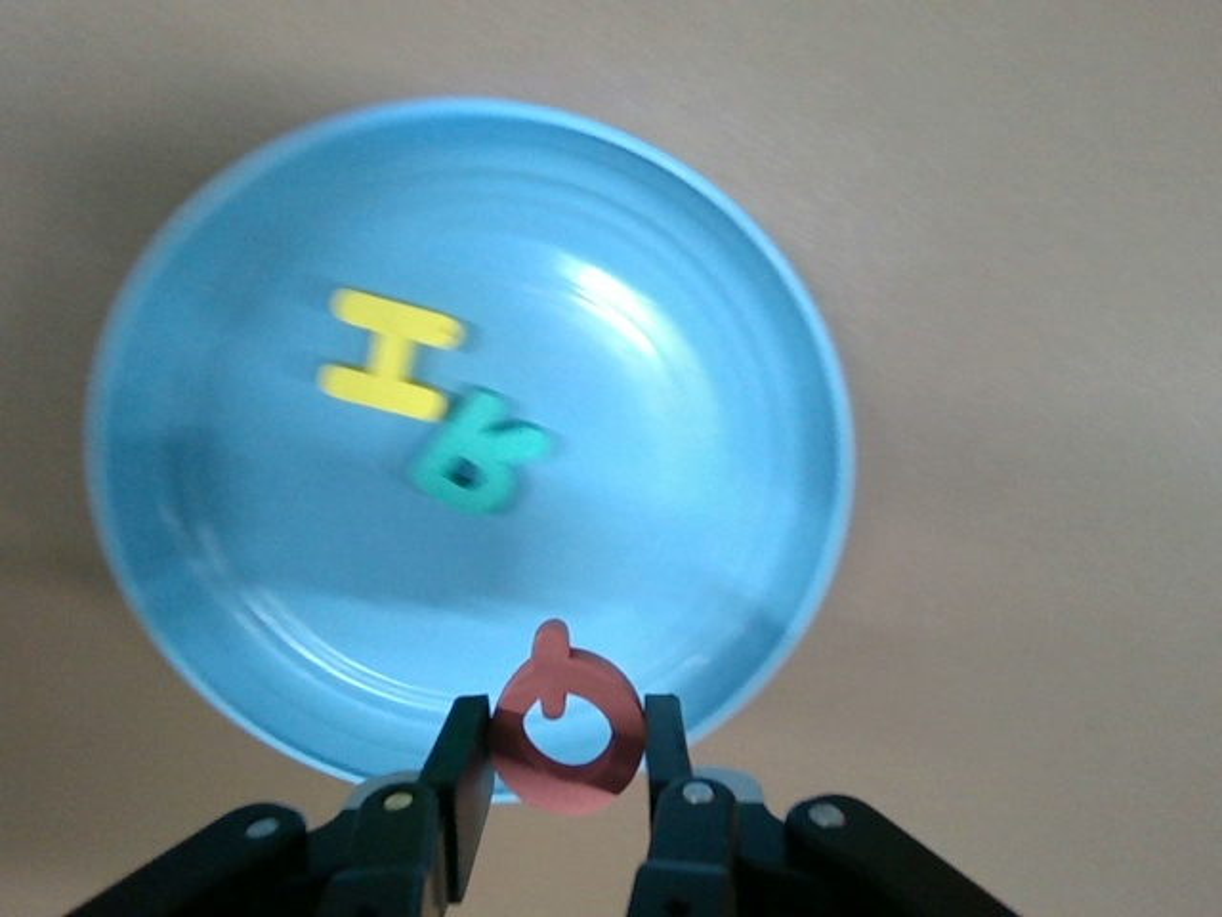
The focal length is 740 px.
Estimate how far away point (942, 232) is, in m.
0.211
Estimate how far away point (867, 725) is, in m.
0.263
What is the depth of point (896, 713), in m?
0.263
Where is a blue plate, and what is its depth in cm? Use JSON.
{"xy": [461, 373], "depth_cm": 20.3}
